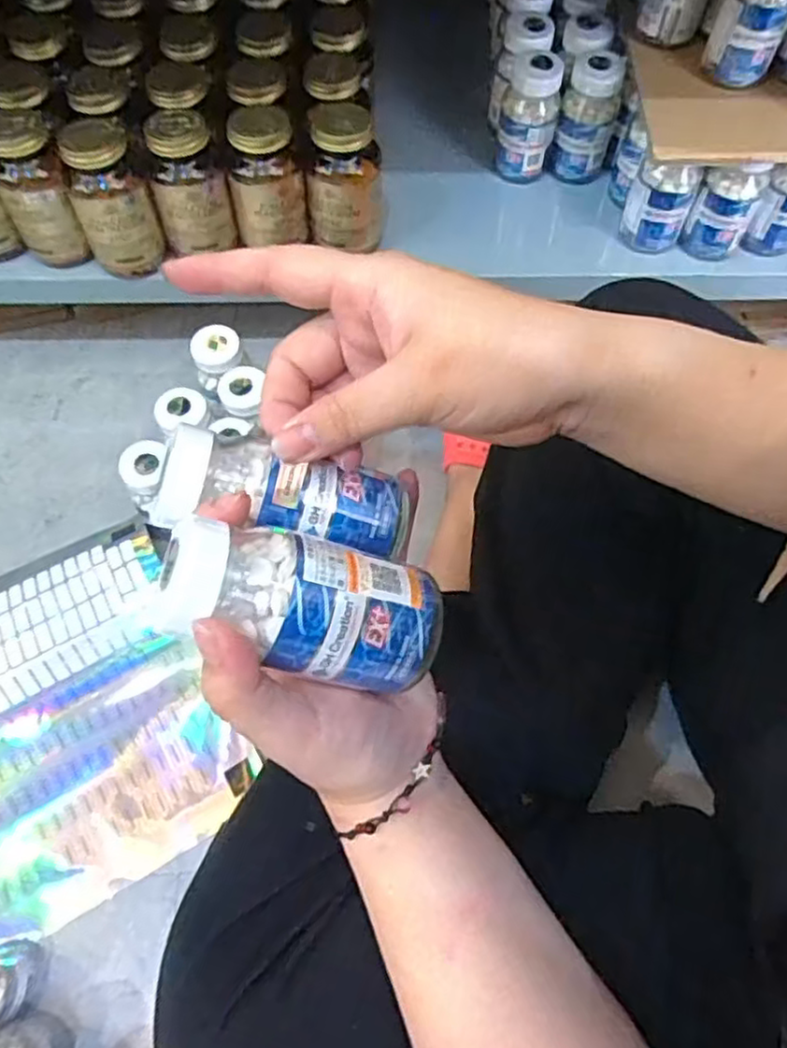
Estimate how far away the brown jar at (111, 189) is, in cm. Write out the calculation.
Opposite edges: (81, 119), (140, 277)
Physical span ≈ 13.2 cm
Span in the image = √((140 - 81)² + (277 - 119)²) = 169 px
Focal length ≈ 710 px
Distance = focal length · physical span / span in the image = 710 · 13.2 / 169 = 55.5 cm
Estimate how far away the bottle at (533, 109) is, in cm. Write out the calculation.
Opposite edges: (541, 50), (518, 184)
Physical span ≈ 11.9 cm
Span in the image = √((541 - 518)² + (184 - 50)²) = 136 px
Distance = focal length · physical span / span in the image = 710 · 11.9 / 136 = 62.1 cm
